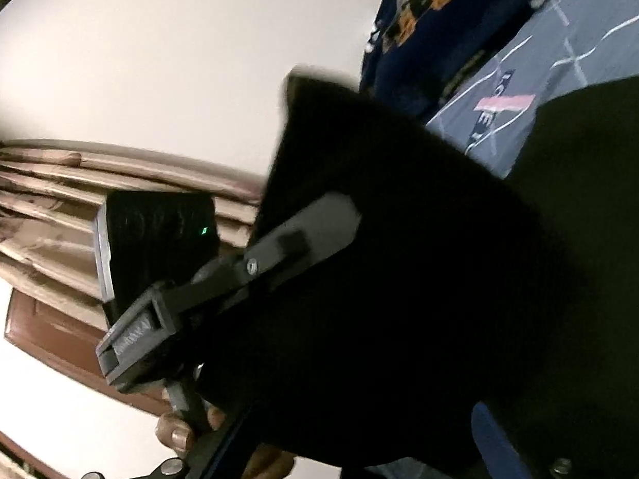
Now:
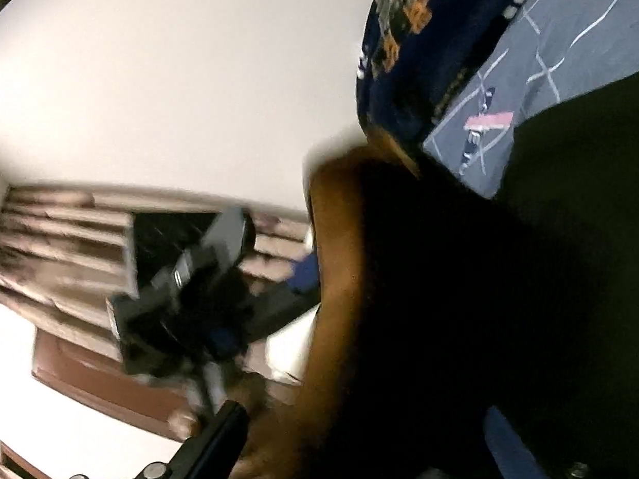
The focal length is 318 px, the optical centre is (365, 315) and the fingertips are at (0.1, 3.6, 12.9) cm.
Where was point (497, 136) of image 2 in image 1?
[513, 117]
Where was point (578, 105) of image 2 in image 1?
[606, 90]
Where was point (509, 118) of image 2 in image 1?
[529, 100]
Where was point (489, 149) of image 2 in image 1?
[502, 130]
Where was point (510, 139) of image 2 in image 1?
[529, 119]
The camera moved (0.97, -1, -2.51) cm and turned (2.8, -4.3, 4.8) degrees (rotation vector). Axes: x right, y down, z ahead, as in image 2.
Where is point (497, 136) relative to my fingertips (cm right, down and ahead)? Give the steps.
Same point in image 1: (513, 117)
Lens distortion: too large to triangulate
Depth by eye ≈ 24.5 cm
Right of the camera ≈ 12.5 cm
Down from the camera ≈ -16.9 cm
From the fingertips = (right, down, depth) - fingertips = (12.5, -16.9, 24.5) - (0.1, 3.6, 12.9) = (12.4, -20.5, 11.6) cm
Would closing now pinch that exact spot? no
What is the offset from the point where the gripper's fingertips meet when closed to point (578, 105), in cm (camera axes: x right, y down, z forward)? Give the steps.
Same point in image 1: (606, 90)
Lens distortion: too large to triangulate
Depth by eye ≈ 11.6 cm
Right of the camera ≈ 11.9 cm
Down from the camera ≈ -11.7 cm
From the fingertips = (right, down, depth) - fingertips = (11.9, -11.7, 11.6) - (0.1, 3.6, 12.9) = (11.8, -15.3, -1.3) cm
Would closing now pinch that exact spot? no
